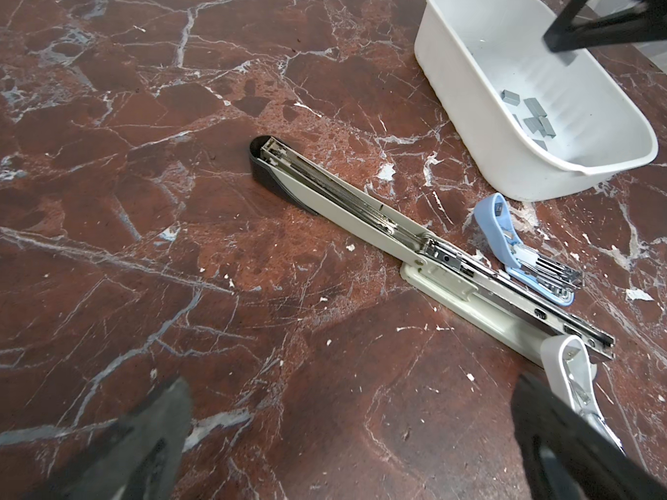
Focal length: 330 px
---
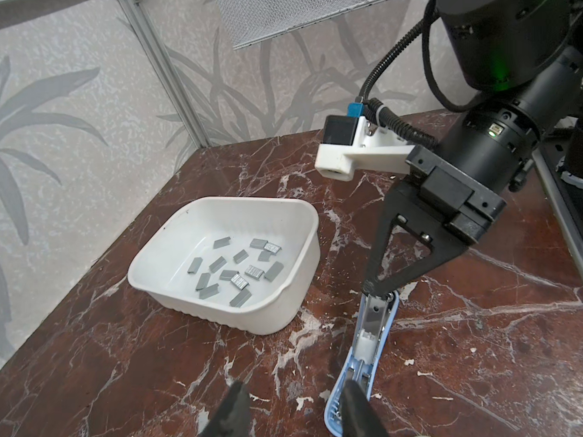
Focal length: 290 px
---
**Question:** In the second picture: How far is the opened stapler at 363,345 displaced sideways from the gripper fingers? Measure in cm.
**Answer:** With respect to the gripper tips, the lateral displacement of the opened stapler at 363,345 is 5.7 cm right.

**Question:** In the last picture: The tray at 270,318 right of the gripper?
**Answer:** Nope

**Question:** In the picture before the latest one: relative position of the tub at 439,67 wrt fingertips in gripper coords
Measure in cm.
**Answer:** Expressed in the hand's own frame, the displacement to the tub at 439,67 is 9.5 cm right, 5.6 cm up and 29.3 cm forward.

